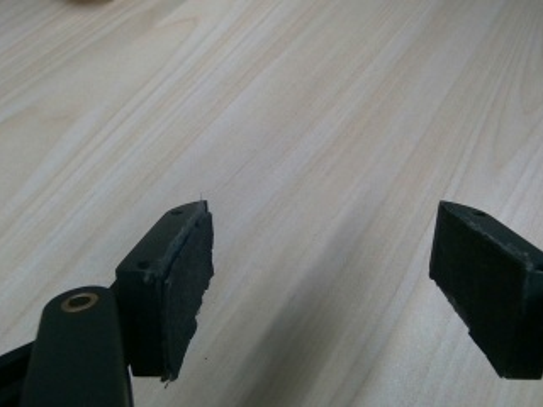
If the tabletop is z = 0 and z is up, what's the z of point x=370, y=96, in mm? approximately 0 mm
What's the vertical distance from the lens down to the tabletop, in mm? approximately 143 mm
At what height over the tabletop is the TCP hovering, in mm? approximately 37 mm
